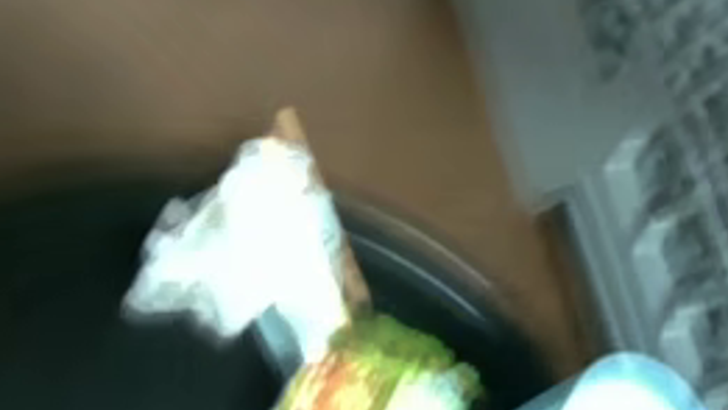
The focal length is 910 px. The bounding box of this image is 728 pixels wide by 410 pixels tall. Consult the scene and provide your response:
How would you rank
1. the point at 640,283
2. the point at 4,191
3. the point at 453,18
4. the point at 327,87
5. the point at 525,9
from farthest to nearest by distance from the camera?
the point at 453,18 > the point at 525,9 > the point at 327,87 > the point at 640,283 > the point at 4,191

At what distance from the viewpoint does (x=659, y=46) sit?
0.382m

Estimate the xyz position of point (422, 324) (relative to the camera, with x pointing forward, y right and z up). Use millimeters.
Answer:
(382, 26, -51)

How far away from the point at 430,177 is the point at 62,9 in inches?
6.58

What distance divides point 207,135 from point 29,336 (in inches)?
4.24

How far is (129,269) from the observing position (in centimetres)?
32.8

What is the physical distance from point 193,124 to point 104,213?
62mm

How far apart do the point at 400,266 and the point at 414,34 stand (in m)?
0.140

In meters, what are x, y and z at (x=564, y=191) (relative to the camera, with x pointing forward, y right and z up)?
(0.419, 0.095, 0.006)

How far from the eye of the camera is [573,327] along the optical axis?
16.87 inches

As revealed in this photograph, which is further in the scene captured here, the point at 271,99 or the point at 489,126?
the point at 489,126

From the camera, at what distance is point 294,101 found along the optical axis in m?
0.401

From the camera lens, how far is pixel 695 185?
362 mm

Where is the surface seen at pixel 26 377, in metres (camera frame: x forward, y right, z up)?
(0.296, -0.103, -0.054)

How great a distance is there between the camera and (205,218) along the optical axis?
1.041 feet

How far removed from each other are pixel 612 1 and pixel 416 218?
0.132m

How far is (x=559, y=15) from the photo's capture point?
42.6 centimetres

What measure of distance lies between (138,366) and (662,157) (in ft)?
0.747

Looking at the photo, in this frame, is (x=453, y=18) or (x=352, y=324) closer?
(x=352, y=324)

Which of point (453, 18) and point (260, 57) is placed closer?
point (260, 57)

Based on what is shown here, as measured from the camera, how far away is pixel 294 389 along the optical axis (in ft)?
1.022

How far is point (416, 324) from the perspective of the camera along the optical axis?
0.382m

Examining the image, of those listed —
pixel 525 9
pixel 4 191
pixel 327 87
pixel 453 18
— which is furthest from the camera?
pixel 453 18
